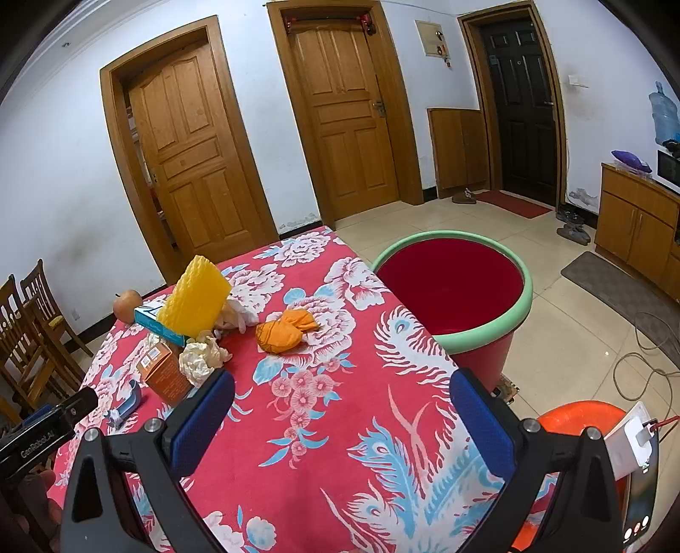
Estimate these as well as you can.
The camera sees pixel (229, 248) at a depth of 205 cm.
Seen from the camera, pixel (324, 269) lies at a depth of 39 cm.
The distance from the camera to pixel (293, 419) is 19 cm.
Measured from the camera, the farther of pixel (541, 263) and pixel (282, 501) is pixel (541, 263).
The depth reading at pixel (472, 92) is 176 cm.
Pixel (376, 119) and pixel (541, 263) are 180 cm apart.
